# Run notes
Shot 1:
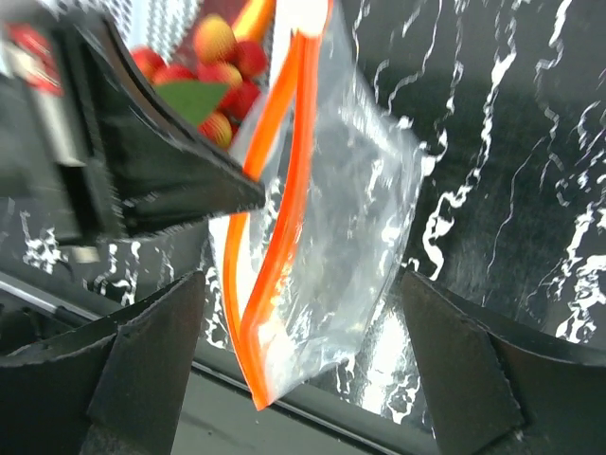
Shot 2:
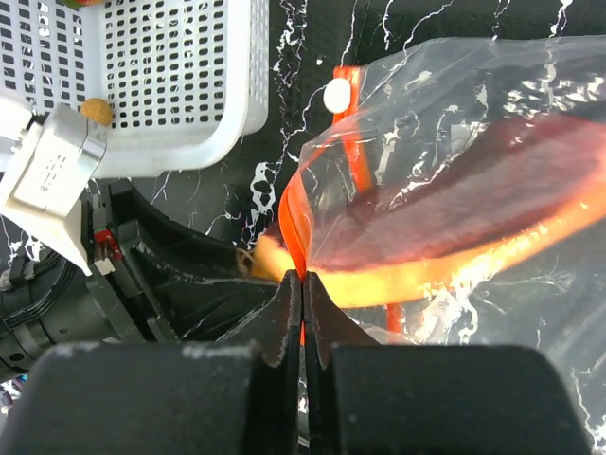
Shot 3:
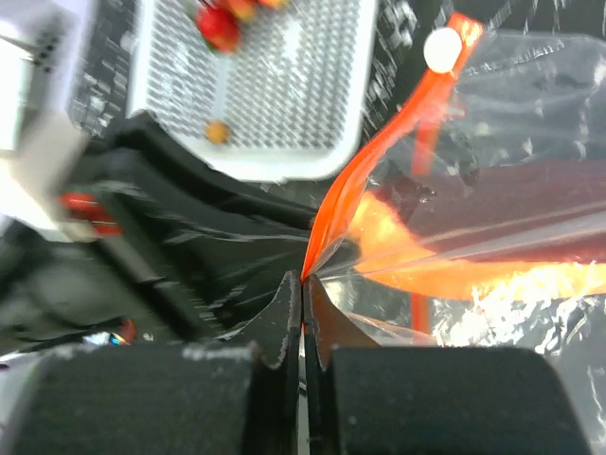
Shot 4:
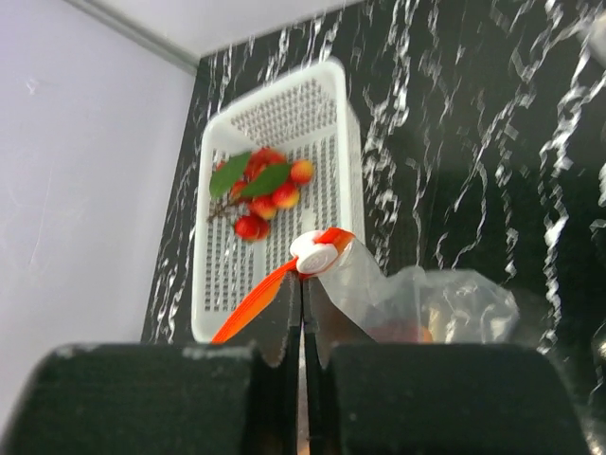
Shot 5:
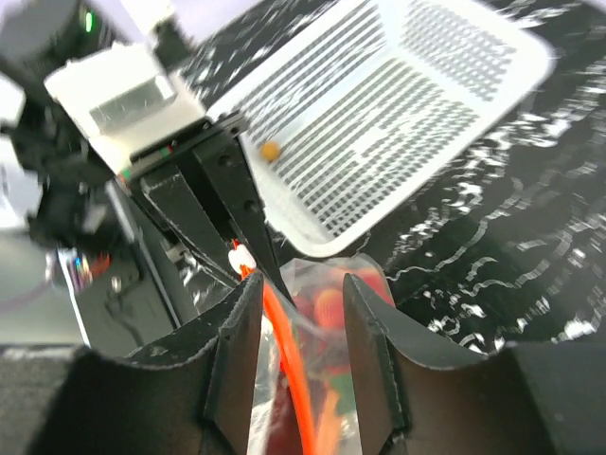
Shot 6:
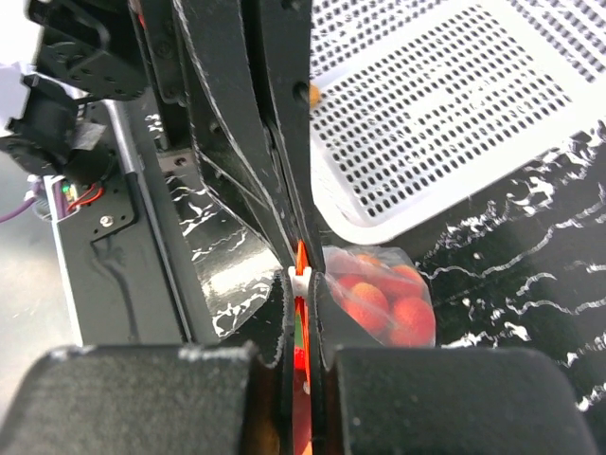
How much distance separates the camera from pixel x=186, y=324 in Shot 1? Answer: Roughly 127 mm
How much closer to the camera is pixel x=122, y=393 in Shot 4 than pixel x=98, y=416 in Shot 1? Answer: 42 mm
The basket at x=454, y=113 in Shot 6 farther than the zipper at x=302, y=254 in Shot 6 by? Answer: Roughly 269 mm
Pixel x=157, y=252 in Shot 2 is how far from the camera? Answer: Roughly 201 mm
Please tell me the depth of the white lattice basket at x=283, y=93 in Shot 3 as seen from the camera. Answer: Roughly 437 mm
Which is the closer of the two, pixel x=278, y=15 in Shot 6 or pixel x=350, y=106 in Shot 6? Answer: Pixel x=278, y=15 in Shot 6
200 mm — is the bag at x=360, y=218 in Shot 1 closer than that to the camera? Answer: No
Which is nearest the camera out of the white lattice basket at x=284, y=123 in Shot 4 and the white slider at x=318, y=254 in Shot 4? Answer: The white slider
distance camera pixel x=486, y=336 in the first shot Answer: Roughly 84 mm
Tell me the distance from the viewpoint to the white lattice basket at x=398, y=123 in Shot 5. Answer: Roughly 520 mm
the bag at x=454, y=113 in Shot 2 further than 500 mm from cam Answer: No
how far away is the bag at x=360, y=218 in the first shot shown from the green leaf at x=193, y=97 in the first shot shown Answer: Roughly 192 mm
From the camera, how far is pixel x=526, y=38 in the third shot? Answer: Roughly 330 mm
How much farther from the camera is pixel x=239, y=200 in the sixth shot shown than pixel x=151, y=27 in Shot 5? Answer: 33 mm
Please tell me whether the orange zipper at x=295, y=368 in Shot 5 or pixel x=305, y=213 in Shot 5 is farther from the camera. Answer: Pixel x=305, y=213 in Shot 5
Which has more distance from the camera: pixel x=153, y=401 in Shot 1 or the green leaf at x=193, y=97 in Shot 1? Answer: The green leaf at x=193, y=97 in Shot 1
